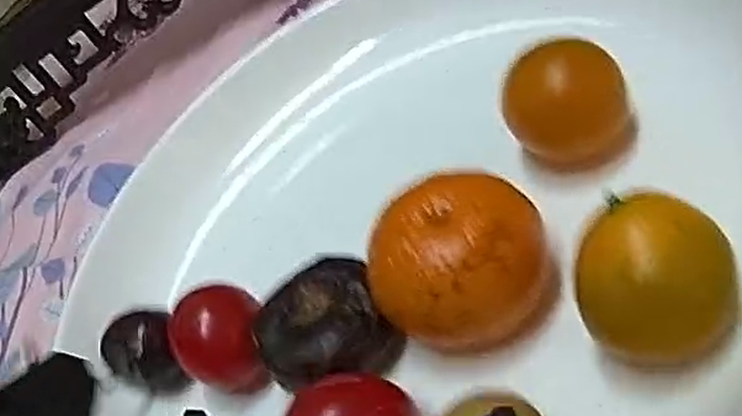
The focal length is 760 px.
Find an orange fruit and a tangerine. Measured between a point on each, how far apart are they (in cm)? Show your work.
Orange fruit: at (457, 260), depth ≈ 17.6 cm
Tangerine: at (566, 110), depth ≈ 20.1 cm
Difference across the image ≈ 5.3 cm
Depth difference = 20.1 − 17.6 = 2.5 cm
Total distance = √(difference across the image² + depth difference²) = √(5.3² + 2.5²) = 5.9 cm
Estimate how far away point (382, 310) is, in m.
0.193
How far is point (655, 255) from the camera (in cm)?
14.4
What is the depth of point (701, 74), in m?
0.207
